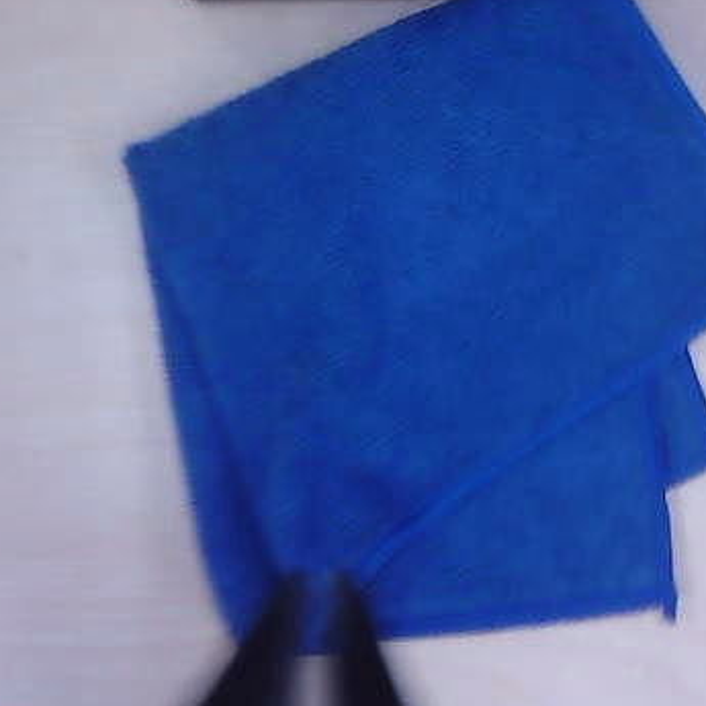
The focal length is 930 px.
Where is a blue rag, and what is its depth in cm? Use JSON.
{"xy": [445, 316], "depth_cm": 28.2}
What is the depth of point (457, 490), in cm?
27.6
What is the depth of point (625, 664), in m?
0.282
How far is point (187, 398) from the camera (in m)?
0.279
